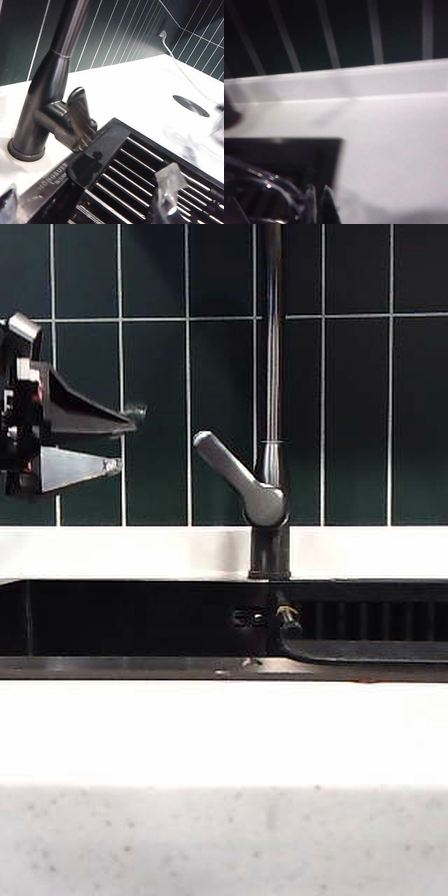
<question>What's the left-right separation from the fingertips to the grey faucet located at (51, 84)? In mm, please. Use signs: + is right.</question>
<answer>-50</answer>
<question>What's the left-right separation from the fingertips to the ribbed rack located at (160, 164)? In mm, please. Positive means right.</question>
<answer>121</answer>
<question>Distance of the ribbed rack located at (160, 164) from the lens? In mm, please.</question>
<answer>429</answer>
